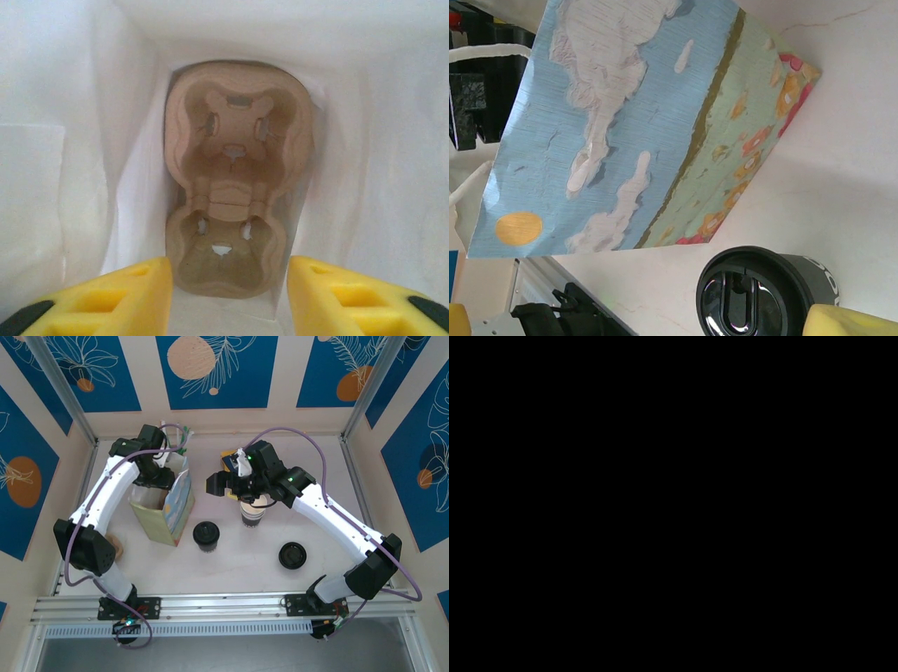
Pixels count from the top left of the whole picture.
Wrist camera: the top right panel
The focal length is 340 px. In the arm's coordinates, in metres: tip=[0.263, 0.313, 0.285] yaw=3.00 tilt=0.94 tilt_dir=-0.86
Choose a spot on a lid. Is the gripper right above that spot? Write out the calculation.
Lid: pixel (750, 304)
Spot straight below the gripper: (870, 264)
Error right in the image ≈ -0.044 m
Error up in the image ≈ -0.022 m
Image right, in the arm's axes = (cos(yaw), sin(yaw)) = (cos(3.00), sin(3.00)) = (-0.990, 0.141)
Image up, in the arm's axes = (-sin(yaw), cos(yaw)) = (-0.141, -0.990)
Move = error right * image right + error up * image up = -0.044 * (-0.990, 0.141) + (-0.022) * (-0.141, -0.990) = (0.047, 0.016) m
New position = tip + move = (0.263, 0.313) + (0.047, 0.016) = (0.310, 0.329) m
Length of the move = sqrt(0.047^2 + 0.016^2) = 0.050 m
Lined up (within 0.02 m)? 0.050 >= 0.02, so no
